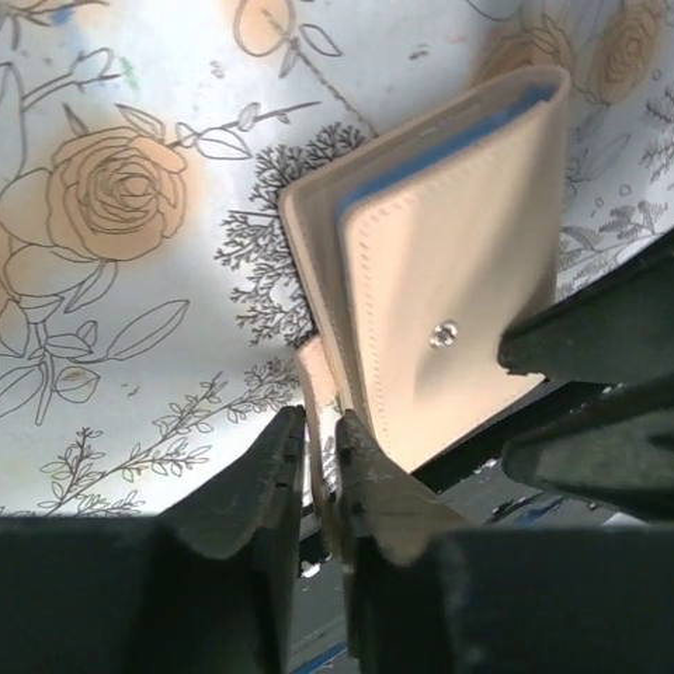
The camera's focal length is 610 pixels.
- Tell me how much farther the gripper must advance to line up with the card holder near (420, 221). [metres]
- 0.026 m
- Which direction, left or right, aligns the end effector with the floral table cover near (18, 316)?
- Left
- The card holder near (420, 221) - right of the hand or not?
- Yes
